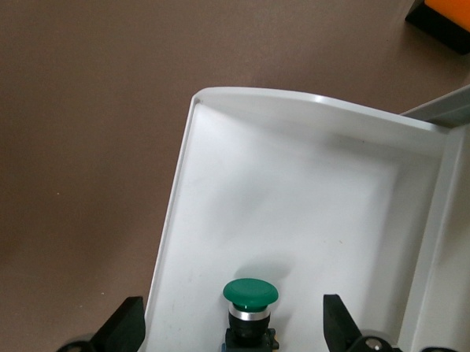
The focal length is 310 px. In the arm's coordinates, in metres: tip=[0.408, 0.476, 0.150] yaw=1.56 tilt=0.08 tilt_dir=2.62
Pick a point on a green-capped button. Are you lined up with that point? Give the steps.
Green-capped button: at (250, 294)
Spot straight below the gripper: (235, 265)
Gap right in the picture ≈ 0.011 m
Gap up in the picture ≈ -0.012 m
Picture right, in the arm's axes = (cos(yaw), sin(yaw)) = (cos(1.56), sin(1.56)) = (0.011, 1.000)
Picture up, in the arm's axes = (-sin(yaw), cos(yaw)) = (-1.000, 0.011)
Move = gap right × picture right + gap up × picture up = 0.011 × (0.011, 1.000) + (-0.012) × (-1.000, 0.011) = (0.012, 0.011) m
Goal = tip + move = (0.408, 0.476) + (0.012, 0.011) = (0.420, 0.487) m
Distance to move = √(0.012² + 0.011²) = 0.016 m
Lined up (within 0.02 m)? 0.016 < 0.02, so yes
